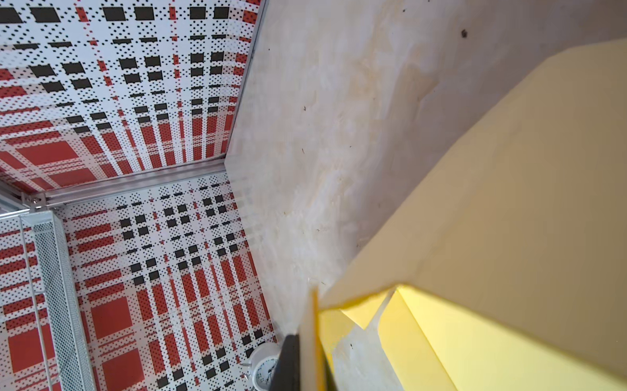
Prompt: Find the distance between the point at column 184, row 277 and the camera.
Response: 67.3 centimetres

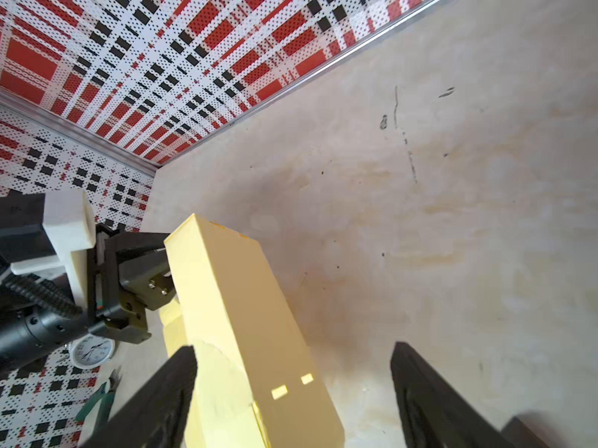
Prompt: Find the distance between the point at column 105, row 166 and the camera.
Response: 74.6 centimetres

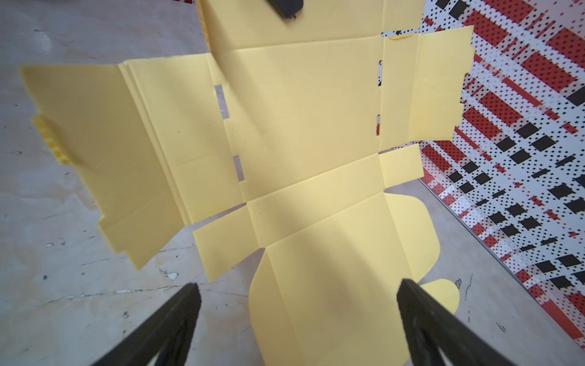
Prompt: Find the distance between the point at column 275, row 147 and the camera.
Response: 16.2 centimetres

